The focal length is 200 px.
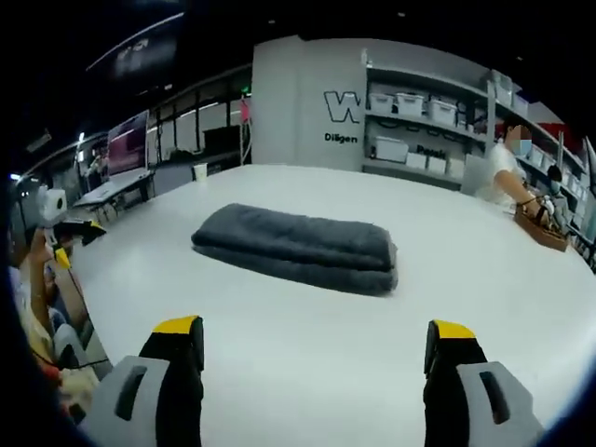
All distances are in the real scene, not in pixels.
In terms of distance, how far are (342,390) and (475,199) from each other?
45.89 inches

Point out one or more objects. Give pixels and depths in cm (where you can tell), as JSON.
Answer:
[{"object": "brown wicker basket", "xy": [543, 227]}, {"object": "back wall", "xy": [308, 102], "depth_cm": 236.4}]

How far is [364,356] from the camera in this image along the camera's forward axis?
0.572ft

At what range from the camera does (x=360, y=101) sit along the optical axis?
7.110 feet

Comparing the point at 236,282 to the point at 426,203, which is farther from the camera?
the point at 426,203

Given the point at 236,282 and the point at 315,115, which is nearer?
the point at 236,282

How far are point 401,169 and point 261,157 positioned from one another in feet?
6.582

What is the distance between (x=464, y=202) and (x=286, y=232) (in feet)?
2.865

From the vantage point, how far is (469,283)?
257 millimetres

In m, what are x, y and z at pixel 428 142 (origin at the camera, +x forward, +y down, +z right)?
(2.083, -1.206, 1.621)

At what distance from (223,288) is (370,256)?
0.225 m

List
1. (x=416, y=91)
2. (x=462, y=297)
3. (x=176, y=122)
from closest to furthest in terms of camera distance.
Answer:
(x=462, y=297), (x=416, y=91), (x=176, y=122)

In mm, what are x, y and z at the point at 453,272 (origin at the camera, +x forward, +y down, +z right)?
(290, 76, 271)

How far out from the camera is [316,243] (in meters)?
0.319

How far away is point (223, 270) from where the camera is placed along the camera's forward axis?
0.299 metres

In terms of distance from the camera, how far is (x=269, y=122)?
2531 millimetres

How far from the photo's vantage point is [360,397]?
131mm

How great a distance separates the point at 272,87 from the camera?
2.267 meters
